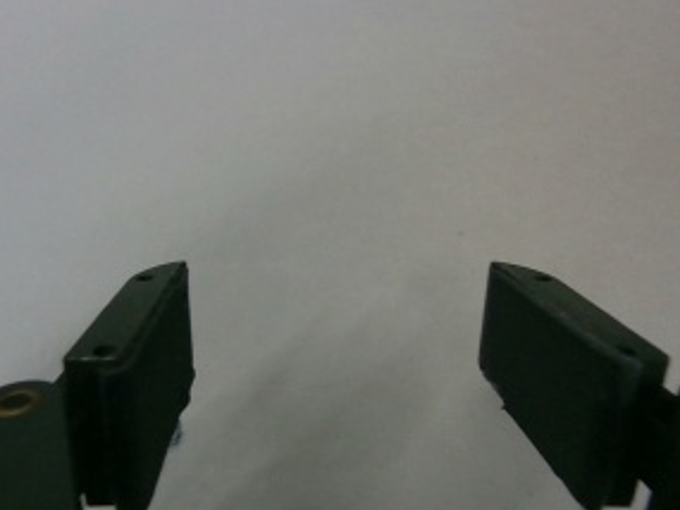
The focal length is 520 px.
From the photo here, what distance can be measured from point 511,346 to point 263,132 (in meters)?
0.110

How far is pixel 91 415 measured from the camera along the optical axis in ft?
0.212

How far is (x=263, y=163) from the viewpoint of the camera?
16.2 centimetres

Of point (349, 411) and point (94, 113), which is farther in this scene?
point (94, 113)

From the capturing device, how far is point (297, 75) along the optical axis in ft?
0.598

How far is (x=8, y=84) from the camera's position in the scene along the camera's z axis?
181 millimetres

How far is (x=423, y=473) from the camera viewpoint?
0.118 metres

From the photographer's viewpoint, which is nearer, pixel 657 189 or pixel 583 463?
pixel 583 463

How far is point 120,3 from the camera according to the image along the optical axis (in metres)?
0.205

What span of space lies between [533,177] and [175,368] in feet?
0.395

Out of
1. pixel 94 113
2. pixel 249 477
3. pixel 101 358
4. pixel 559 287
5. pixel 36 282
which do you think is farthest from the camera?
pixel 94 113

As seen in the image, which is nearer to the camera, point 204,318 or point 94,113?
point 204,318

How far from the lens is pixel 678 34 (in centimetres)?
19.4

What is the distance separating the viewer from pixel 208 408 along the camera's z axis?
0.124 metres

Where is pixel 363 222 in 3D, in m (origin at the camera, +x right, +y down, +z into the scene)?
(0.006, -0.009, 0.151)

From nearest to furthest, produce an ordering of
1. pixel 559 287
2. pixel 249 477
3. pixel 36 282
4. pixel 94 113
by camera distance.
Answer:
1. pixel 559 287
2. pixel 249 477
3. pixel 36 282
4. pixel 94 113

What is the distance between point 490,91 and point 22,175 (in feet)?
0.513

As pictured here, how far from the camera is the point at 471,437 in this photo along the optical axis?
0.122m

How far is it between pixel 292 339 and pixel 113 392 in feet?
0.235

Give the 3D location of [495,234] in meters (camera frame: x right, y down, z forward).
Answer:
(0.043, -0.006, 0.149)

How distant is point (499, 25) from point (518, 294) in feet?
0.464

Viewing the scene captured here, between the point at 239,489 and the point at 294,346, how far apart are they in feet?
0.118

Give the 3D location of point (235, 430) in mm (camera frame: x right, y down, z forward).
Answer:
(-25, 42, 122)
